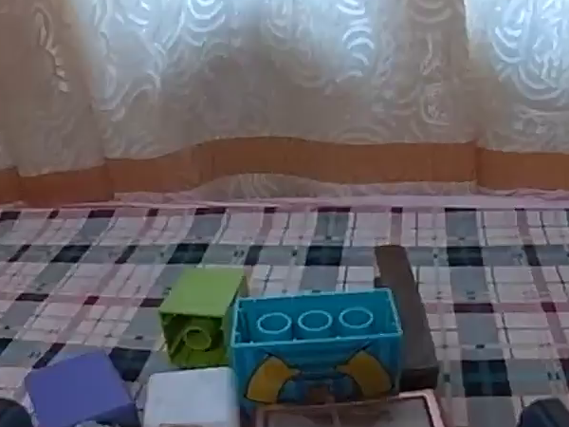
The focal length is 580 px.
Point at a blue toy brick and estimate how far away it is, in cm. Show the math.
Pixel: (317, 343)
Edge pixels: (229, 352), (404, 341)
Apparent size = sqrt((404 - 229)^2 + (352 - 341)^2) = 175 px
Physical size ≈ 6.5 cm
Distance from the camera = focal length * physical size / apparent size = 580 * 6.5 / 175 = 21.5 cm
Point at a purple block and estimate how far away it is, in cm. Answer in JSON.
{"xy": [81, 397], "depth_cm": 21.8}
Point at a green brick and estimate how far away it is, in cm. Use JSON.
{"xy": [199, 315], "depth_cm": 25.0}
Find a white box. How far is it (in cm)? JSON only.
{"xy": [192, 404], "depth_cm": 21.2}
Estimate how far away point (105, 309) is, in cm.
31.2
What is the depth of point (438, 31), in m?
0.346
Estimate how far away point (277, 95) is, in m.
0.416
